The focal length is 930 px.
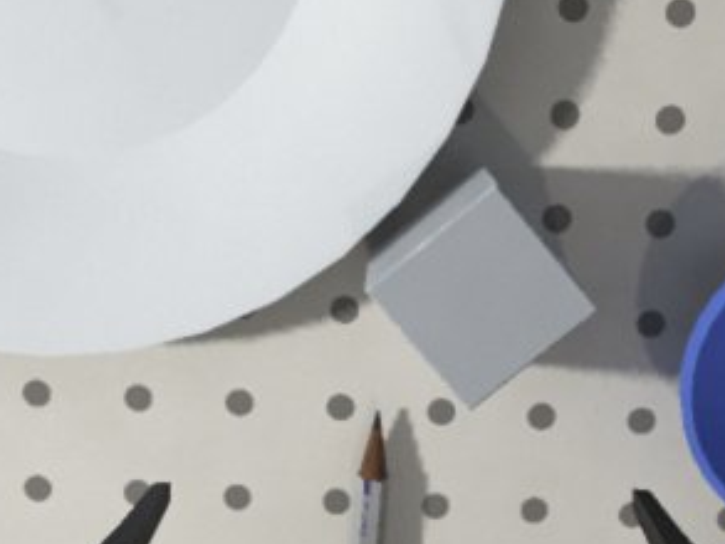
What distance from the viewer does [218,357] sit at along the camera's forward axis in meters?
0.297

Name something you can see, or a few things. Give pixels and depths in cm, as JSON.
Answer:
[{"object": "block", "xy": [476, 288], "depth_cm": 24.2}]

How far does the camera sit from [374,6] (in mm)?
260

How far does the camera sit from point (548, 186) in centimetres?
28.1

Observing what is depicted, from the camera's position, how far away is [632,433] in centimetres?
29.8

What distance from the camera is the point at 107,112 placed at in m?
0.276

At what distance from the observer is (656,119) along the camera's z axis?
0.902ft
